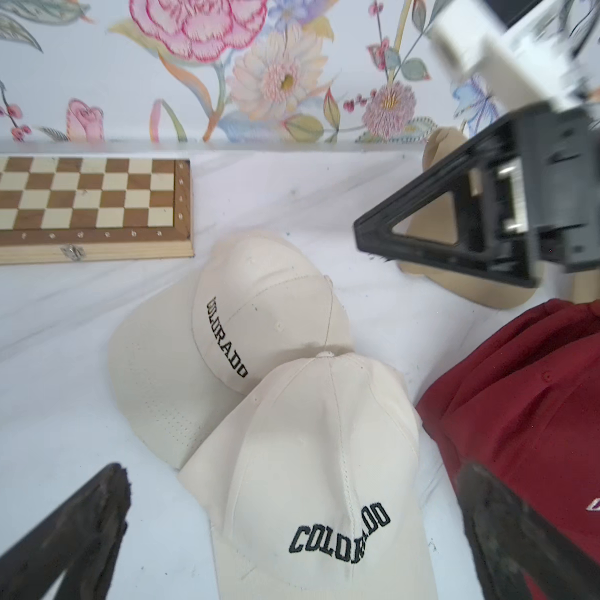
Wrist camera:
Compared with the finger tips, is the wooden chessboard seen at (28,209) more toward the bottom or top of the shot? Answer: top
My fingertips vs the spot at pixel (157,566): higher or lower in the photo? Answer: higher
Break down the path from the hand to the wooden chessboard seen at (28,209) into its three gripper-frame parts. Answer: left 0.274 metres; up 0.004 metres; forward 0.282 metres
